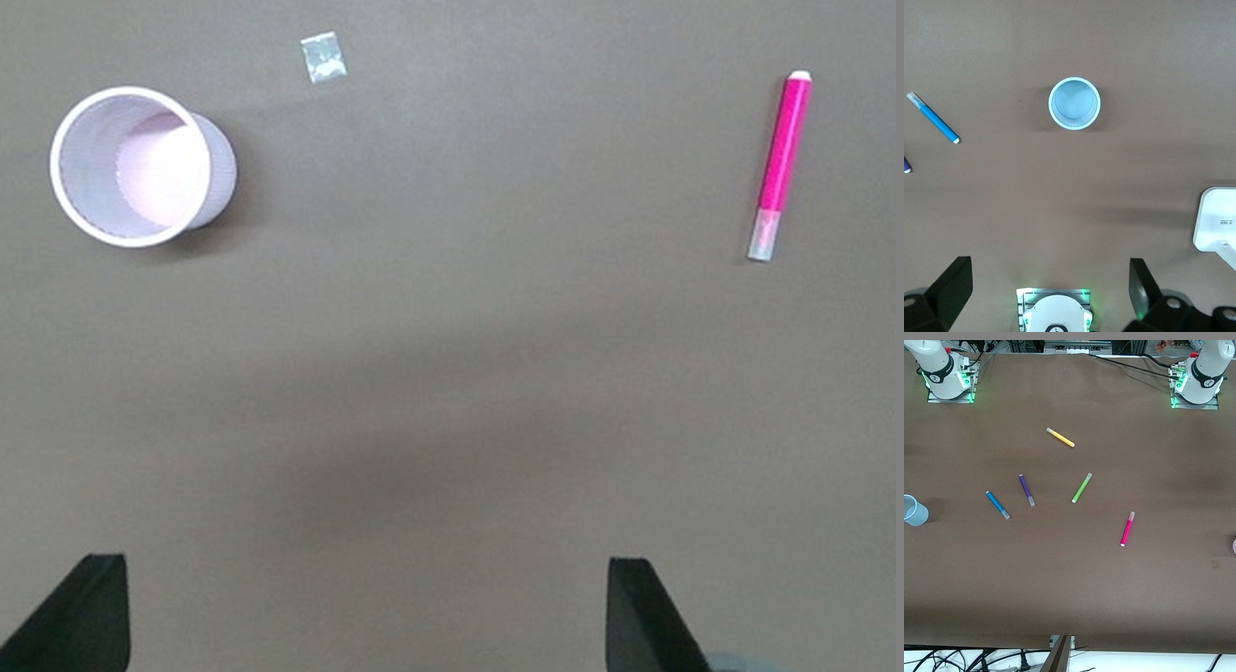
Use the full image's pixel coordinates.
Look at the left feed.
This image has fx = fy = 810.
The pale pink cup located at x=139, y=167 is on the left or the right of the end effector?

Left

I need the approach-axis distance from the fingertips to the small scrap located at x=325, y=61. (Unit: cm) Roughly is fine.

About 39 cm

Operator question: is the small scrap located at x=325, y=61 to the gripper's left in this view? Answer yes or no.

Yes

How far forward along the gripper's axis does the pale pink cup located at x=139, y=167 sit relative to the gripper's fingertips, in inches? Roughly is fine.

About 15 in

